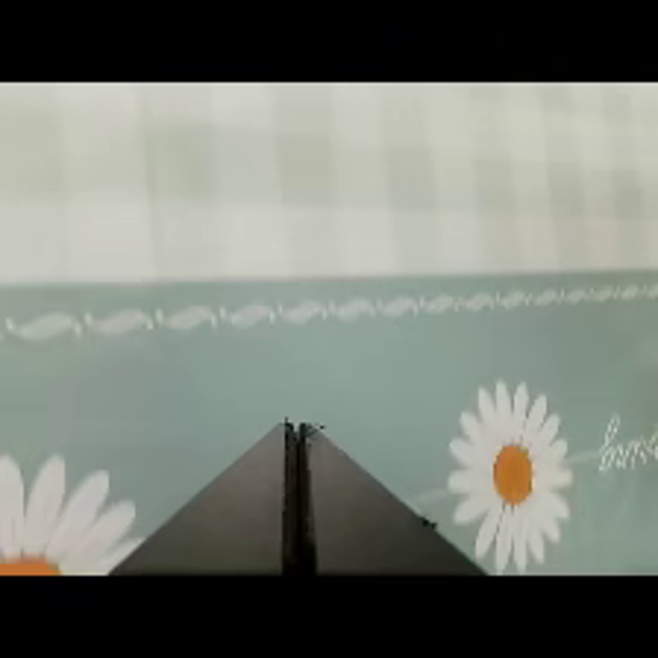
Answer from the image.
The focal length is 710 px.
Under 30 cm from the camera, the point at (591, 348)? nope
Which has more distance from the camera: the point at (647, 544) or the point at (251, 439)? the point at (647, 544)
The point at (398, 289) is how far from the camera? ~42.7 cm
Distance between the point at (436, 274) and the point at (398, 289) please ~3.3 cm
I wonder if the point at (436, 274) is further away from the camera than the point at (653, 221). nope
